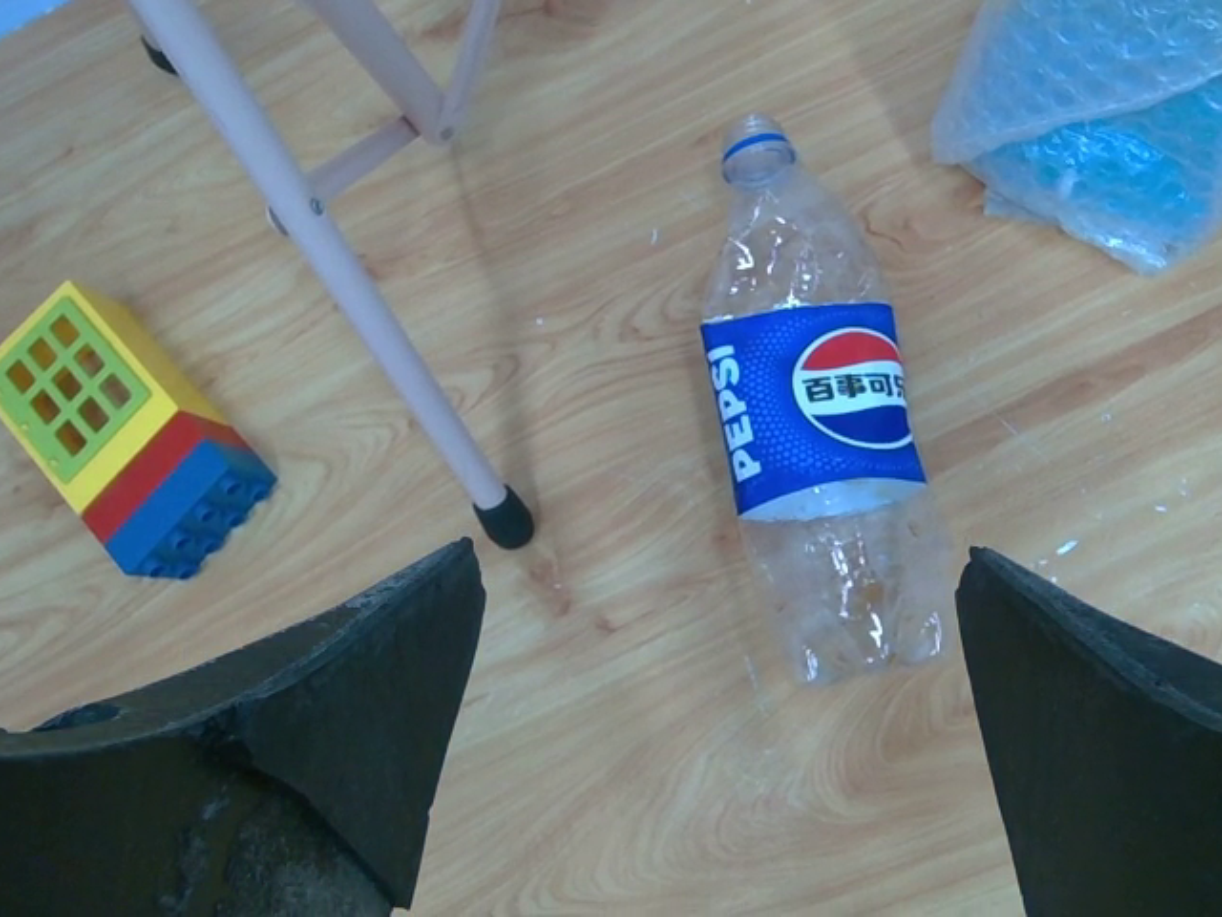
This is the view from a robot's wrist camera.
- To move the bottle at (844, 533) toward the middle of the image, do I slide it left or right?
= left
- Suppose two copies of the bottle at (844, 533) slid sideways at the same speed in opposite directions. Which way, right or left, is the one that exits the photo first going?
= right
